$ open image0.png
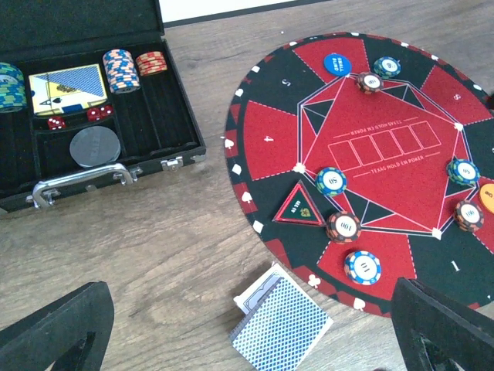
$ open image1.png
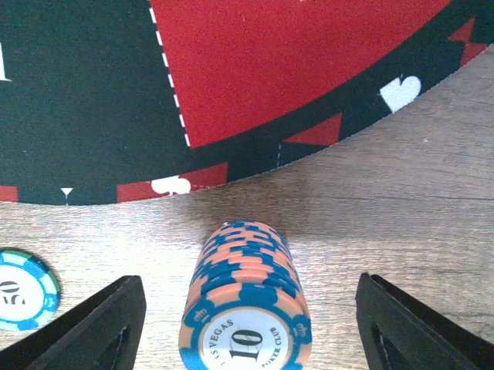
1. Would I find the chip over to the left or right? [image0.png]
Right
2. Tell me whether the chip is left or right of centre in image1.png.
Left
